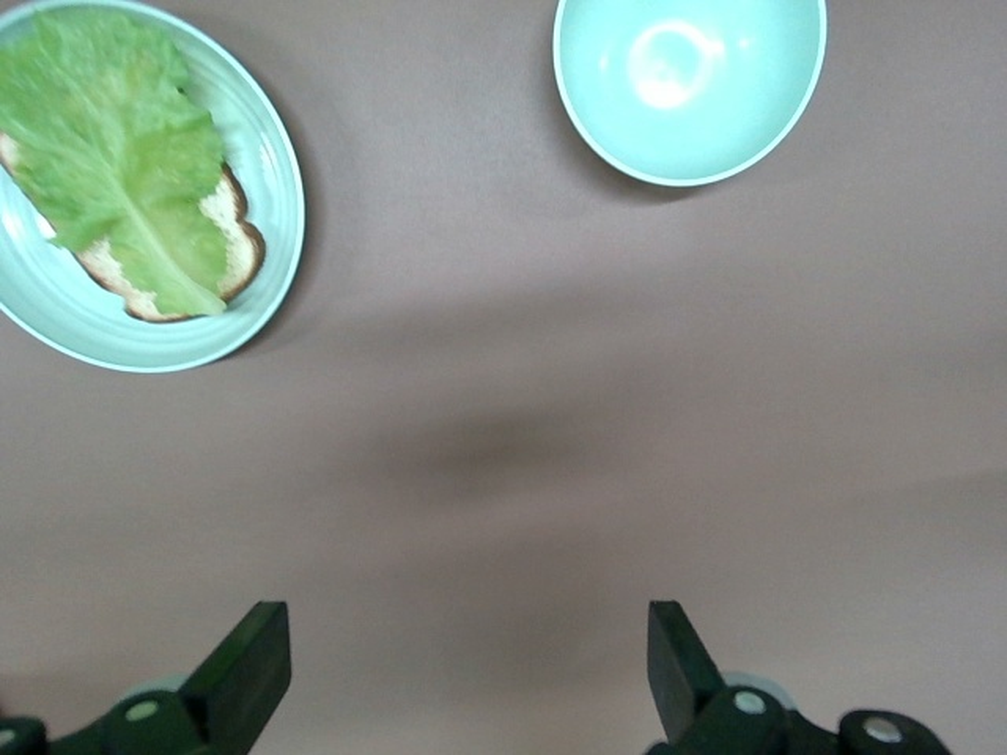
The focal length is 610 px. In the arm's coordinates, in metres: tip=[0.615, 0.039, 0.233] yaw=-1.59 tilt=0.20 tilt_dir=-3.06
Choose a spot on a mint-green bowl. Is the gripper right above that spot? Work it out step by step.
Mint-green bowl: pixel (683, 90)
Spot straight below the gripper: (484, 376)
Offset right in the picture ≈ 0.117 m
Offset up in the picture ≈ 0.167 m
Picture right, in the arm's axes = (cos(yaw), sin(yaw)) = (cos(-1.59), sin(-1.59)) = (-0.019, -1.000)
Picture up, in the arm's axes = (-sin(yaw), cos(yaw)) = (1.000, -0.019)
Move = offset right × picture right + offset up × picture up = 0.117 × (-0.019, -1.000) + 0.167 × (1.000, -0.019) = (0.165, -0.120) m
Target = tip + move = (0.615, 0.039) + (0.165, -0.120) = (0.780, -0.081) m
Distance to move = √(0.165² + (-0.120)²) = 0.204 m
Lined up (within 0.02 m)? 0.204 ≥ 0.02, so no
